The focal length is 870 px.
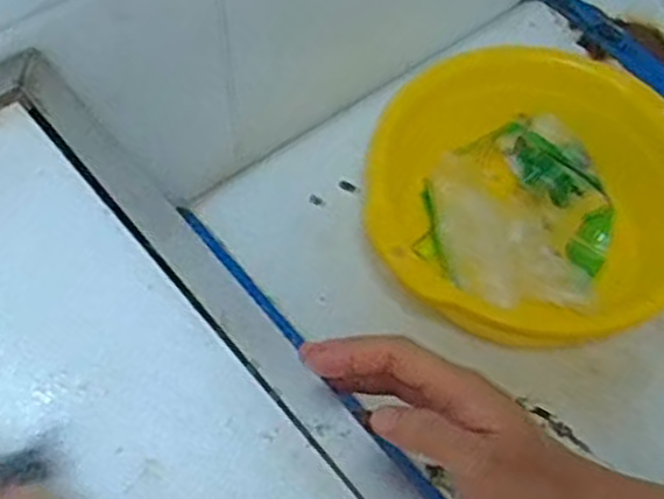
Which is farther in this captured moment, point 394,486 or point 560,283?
point 560,283

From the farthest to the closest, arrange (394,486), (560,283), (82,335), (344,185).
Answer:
(344,185) → (560,283) → (82,335) → (394,486)

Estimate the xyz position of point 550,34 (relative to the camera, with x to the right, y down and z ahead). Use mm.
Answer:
(245, -241, 970)

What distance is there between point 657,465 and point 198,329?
1.431 feet

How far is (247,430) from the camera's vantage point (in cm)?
47.7

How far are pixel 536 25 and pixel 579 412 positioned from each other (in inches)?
18.12

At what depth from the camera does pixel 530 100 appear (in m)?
0.813

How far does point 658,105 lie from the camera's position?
80.6 cm

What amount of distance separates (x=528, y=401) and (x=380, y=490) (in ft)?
1.022

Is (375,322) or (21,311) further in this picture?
(375,322)

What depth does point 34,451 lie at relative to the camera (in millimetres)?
466

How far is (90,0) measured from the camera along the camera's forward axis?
618 millimetres

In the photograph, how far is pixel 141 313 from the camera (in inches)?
20.19

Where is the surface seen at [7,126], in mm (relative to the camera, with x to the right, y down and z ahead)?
(-206, -78, 578)

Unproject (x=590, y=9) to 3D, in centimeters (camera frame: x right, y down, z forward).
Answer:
(29.1, -27.0, 97.4)

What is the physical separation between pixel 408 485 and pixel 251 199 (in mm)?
418

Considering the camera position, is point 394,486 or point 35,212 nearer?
point 394,486

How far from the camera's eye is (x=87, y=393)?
48.8 cm

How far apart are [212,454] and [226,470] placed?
12mm

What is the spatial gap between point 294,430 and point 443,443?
9.4 cm

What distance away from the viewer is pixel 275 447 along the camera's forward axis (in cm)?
47.3

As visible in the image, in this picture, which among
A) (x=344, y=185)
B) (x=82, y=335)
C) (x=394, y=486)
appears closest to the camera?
(x=394, y=486)

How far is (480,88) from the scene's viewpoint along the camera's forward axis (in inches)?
32.14
